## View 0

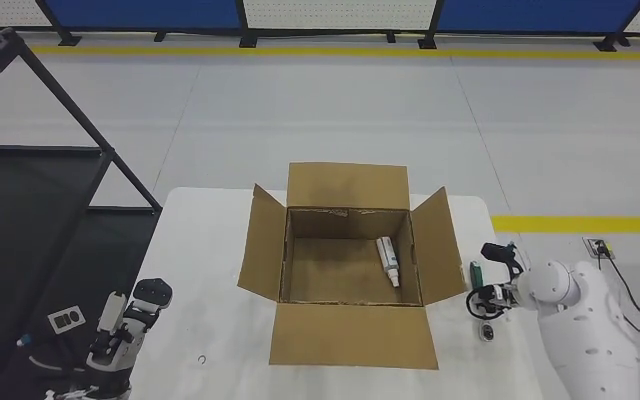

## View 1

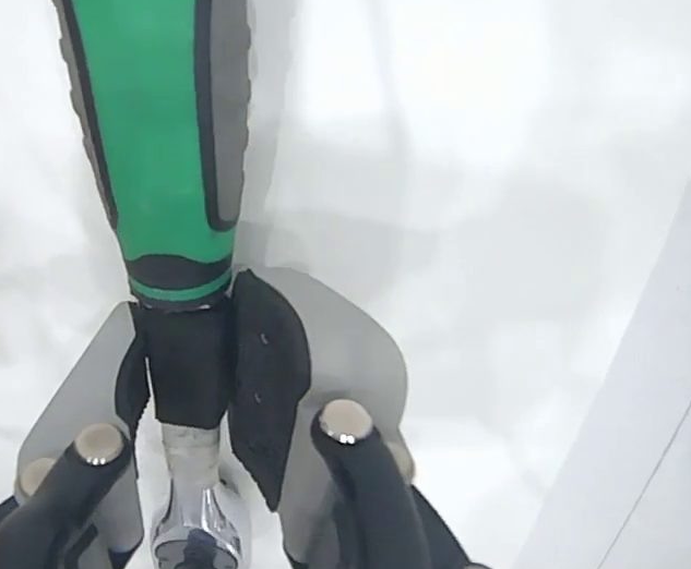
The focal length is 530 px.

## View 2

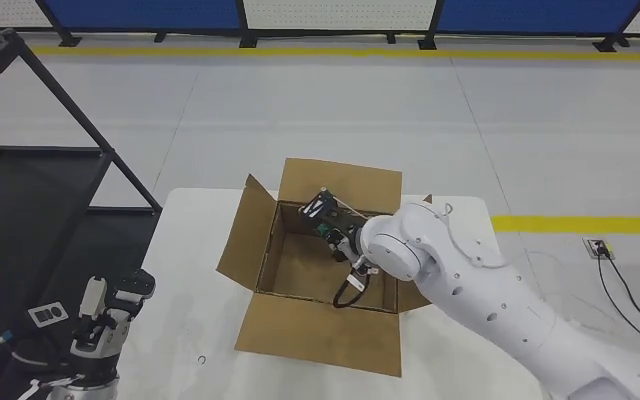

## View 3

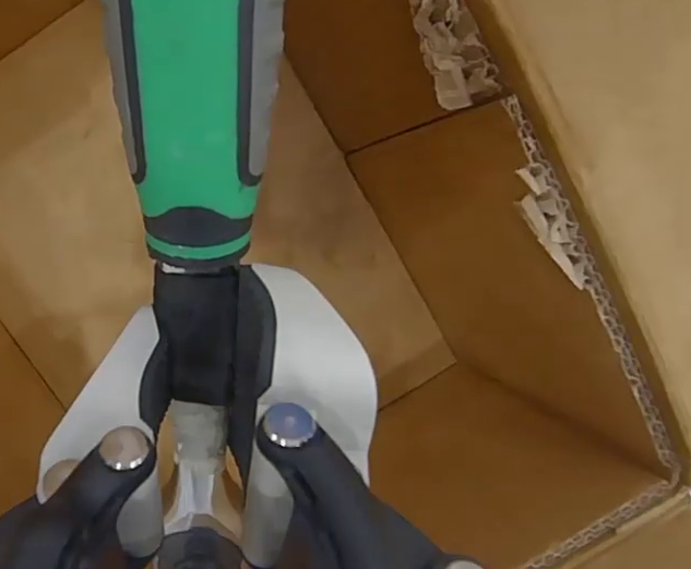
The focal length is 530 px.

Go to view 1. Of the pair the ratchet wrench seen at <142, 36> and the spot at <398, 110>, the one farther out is the spot at <398, 110>.
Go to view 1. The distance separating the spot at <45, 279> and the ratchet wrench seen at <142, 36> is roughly 84 mm.
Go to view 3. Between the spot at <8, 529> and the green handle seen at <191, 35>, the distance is 76 mm.
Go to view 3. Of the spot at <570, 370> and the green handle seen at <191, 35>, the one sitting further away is the spot at <570, 370>.
